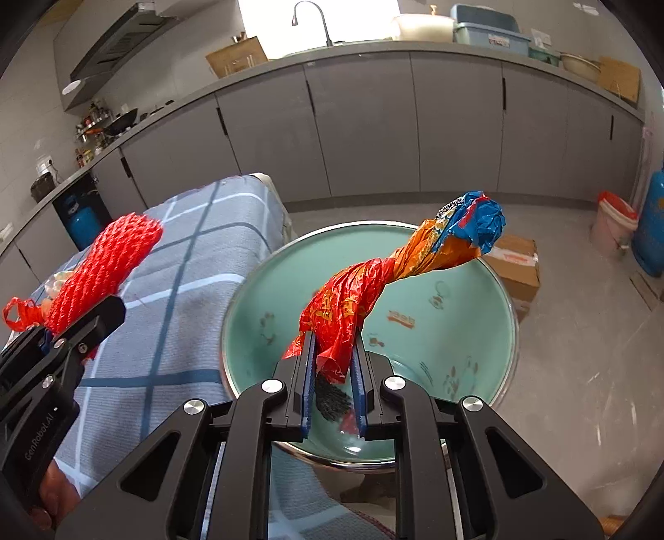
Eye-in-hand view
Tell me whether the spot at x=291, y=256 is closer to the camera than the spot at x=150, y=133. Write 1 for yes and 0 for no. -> 1
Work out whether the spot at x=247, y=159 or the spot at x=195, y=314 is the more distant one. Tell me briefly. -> I'd go with the spot at x=247, y=159.
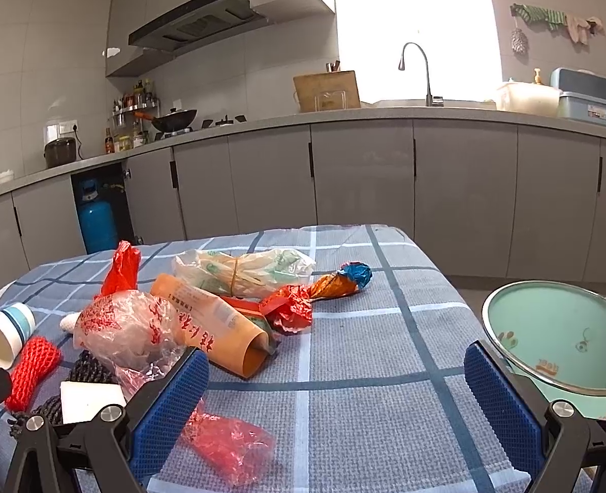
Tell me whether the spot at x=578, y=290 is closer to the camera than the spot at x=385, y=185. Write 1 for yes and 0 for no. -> 1
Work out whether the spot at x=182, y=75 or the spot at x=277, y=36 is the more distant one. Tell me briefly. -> I'd go with the spot at x=182, y=75.
